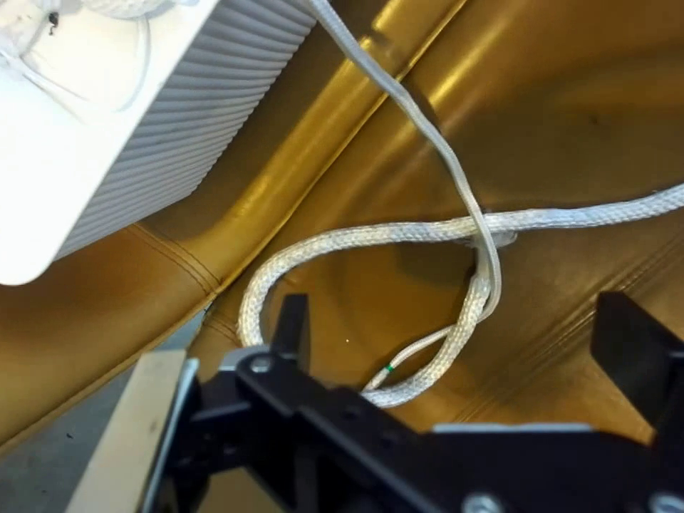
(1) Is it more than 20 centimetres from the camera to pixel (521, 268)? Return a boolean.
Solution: true
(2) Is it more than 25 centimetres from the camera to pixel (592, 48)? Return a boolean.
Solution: true
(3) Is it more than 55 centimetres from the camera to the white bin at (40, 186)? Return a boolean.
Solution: false
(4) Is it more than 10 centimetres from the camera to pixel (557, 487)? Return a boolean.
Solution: false
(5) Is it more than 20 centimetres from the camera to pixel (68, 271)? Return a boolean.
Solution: true
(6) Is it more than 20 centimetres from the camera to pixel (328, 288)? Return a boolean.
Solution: true
